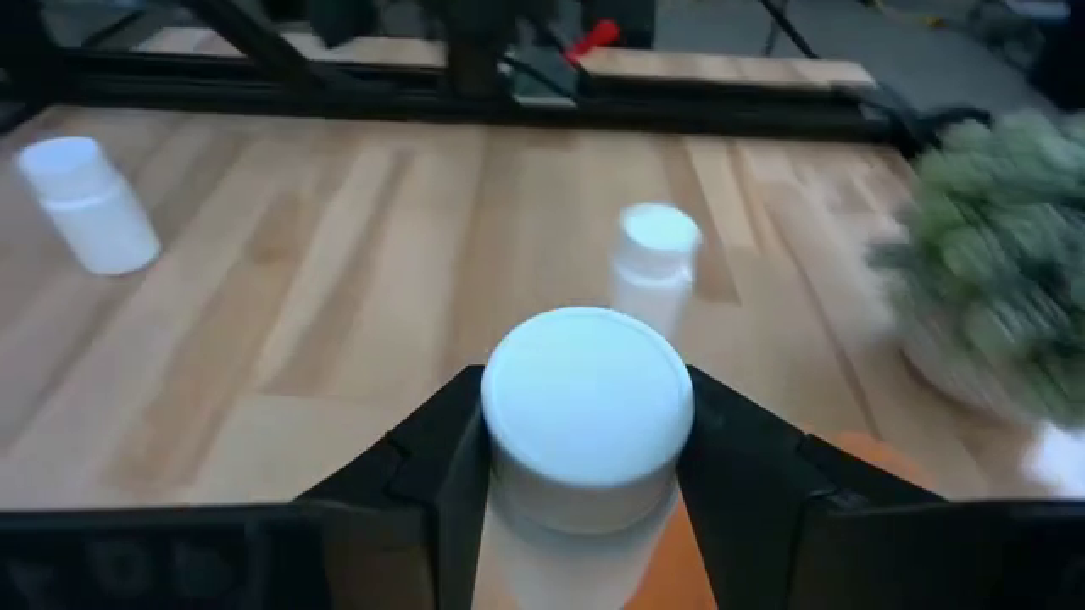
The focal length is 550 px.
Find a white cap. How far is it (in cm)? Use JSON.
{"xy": [585, 378], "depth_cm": 9.7}
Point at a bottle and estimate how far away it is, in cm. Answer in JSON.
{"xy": [89, 202], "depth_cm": 29.4}
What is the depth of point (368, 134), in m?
0.46
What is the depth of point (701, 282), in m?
0.34
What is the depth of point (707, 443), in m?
0.09
